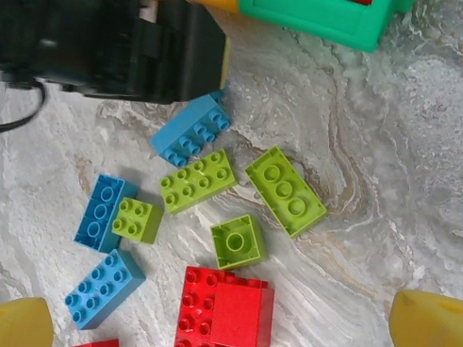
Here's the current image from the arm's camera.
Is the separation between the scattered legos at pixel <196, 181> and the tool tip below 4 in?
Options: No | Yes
No
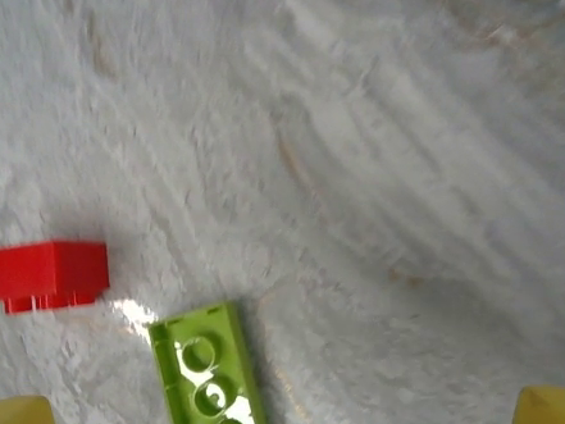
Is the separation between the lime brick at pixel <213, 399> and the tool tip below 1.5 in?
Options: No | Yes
No
